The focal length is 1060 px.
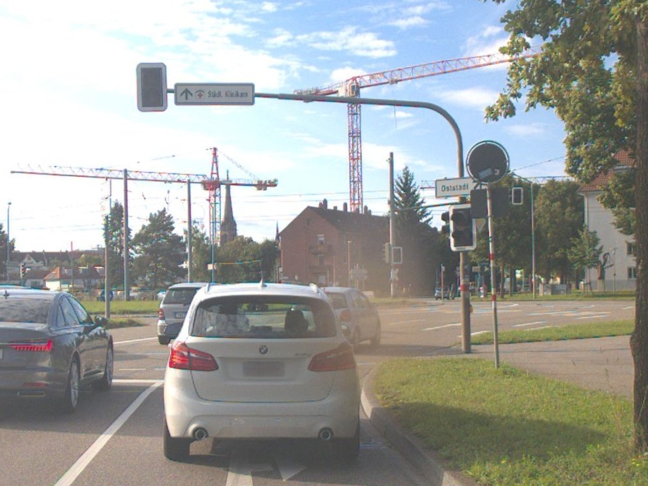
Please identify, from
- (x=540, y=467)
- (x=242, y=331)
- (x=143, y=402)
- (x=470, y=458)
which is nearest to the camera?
(x=540, y=467)

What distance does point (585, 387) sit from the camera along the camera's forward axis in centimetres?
1360

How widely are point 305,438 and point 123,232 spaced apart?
62.2m

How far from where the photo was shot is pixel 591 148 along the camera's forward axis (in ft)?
105

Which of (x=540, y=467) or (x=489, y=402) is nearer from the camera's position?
(x=540, y=467)

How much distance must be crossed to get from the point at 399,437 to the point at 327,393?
85.5 inches

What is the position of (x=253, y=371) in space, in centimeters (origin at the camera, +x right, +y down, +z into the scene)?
(-60, 104, 895)

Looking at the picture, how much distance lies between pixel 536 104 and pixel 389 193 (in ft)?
180

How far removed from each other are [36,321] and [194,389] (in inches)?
143

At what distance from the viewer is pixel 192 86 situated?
76.2ft

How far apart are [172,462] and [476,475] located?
113 inches

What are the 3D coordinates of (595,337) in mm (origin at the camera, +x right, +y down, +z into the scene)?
(6713, 2256, 26707)

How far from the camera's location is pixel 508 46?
10.2 metres

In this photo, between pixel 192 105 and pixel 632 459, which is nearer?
pixel 632 459

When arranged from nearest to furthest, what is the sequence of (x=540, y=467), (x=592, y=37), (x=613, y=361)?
(x=540, y=467), (x=592, y=37), (x=613, y=361)

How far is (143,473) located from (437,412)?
370 cm

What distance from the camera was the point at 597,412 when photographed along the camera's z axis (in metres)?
11.0

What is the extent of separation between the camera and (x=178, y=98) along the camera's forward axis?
76.0 feet

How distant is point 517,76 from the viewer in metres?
10.1

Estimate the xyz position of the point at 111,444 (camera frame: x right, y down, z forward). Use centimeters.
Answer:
(-207, 187, 1017)

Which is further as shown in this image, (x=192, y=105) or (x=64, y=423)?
(x=192, y=105)

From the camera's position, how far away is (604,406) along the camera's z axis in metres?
11.5

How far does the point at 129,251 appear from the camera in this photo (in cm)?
6993
